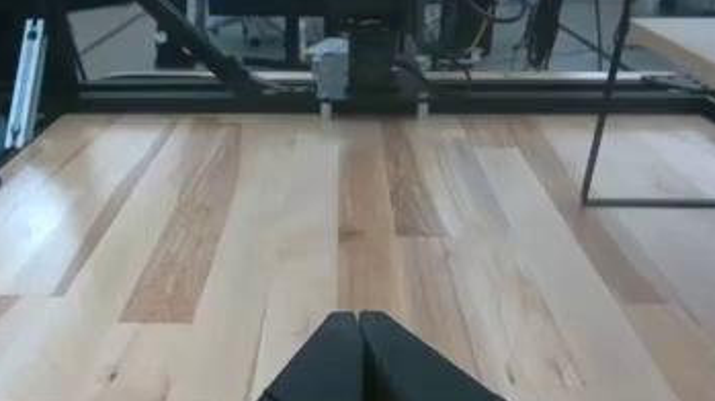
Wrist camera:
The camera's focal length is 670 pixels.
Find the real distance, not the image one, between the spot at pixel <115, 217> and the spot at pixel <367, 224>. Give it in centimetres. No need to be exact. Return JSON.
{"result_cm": 20}

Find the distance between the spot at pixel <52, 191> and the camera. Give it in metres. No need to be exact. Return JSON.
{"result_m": 0.56}

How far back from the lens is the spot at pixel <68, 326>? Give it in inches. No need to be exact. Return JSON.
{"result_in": 15}

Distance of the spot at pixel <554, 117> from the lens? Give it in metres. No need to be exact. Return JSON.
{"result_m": 0.75}

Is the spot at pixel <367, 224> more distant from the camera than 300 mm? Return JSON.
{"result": true}

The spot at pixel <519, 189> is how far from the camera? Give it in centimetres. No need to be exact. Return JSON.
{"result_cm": 58}

